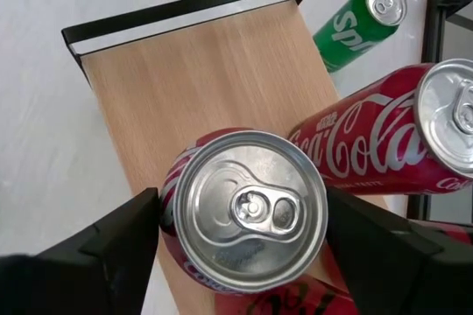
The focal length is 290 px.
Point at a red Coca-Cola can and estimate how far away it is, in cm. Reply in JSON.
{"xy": [400, 140], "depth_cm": 12.5}
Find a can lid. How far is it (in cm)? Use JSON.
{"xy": [455, 108], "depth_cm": 12.6}
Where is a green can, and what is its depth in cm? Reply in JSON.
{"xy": [367, 20], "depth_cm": 31.4}
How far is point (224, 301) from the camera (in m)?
0.181
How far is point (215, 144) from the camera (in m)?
0.099
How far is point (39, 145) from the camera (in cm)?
33.8
